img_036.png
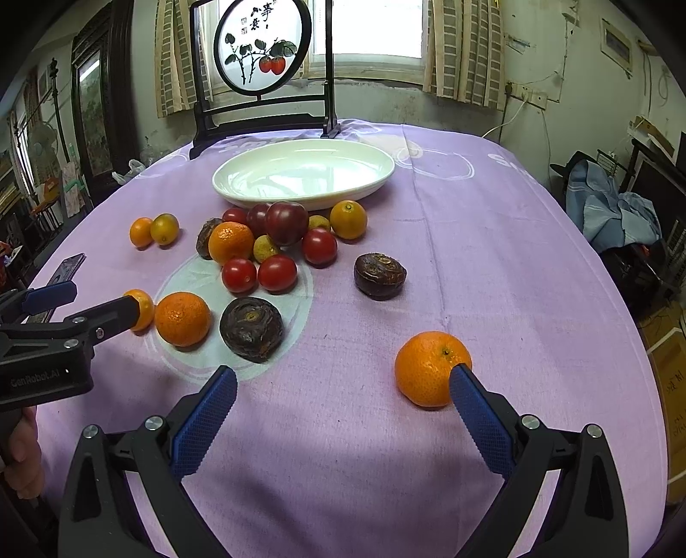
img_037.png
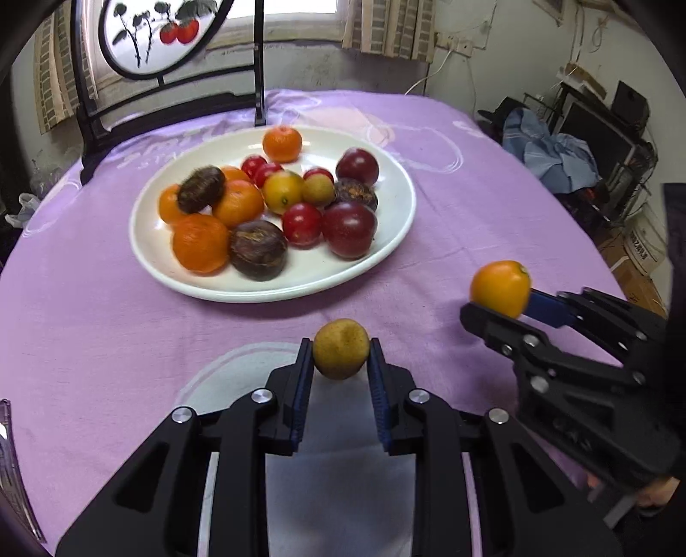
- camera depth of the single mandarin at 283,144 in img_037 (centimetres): 25.1
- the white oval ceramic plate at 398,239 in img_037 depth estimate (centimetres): 17.1
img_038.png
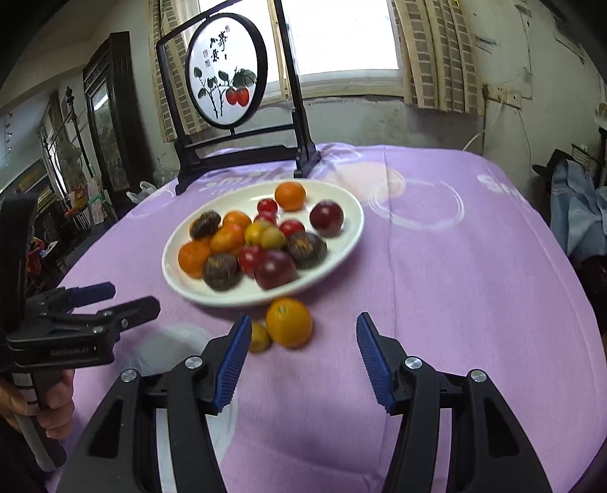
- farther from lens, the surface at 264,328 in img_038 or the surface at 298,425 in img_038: surface at 264,328 in img_038
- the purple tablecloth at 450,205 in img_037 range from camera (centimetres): 25.6
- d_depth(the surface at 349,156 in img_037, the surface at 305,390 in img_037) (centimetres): 13.6
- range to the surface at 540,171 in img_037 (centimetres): 68.7
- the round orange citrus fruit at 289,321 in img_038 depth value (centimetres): 16.5
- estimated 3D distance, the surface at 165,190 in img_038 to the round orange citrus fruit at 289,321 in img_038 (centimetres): 60.0
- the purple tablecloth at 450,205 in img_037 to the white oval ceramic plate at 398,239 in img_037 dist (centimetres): 12.9
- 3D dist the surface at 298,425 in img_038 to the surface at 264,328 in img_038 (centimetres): 8.3
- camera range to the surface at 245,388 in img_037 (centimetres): 14.0
